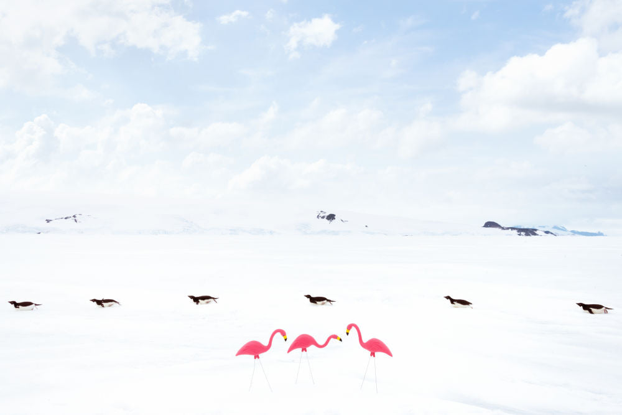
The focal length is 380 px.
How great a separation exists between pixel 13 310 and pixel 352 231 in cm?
6680

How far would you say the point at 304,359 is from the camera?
19.9 ft

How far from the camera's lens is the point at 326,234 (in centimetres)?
7206

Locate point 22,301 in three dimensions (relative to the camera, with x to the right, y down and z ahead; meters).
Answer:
(-8.14, 2.65, 10.80)

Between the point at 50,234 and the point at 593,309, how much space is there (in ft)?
198

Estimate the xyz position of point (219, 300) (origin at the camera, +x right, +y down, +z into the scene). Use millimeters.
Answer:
(-2602, 2646, 10875)

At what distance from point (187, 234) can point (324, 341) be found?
185 feet

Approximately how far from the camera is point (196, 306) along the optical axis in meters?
10.1

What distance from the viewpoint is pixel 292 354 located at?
646cm

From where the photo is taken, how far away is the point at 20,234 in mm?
50125

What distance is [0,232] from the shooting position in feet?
169

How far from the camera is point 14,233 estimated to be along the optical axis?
52.2 m

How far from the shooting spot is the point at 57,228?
55.5 meters

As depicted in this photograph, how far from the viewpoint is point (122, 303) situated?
10477mm

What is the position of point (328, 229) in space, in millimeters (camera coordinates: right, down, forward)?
(3326, 4234, 74562)
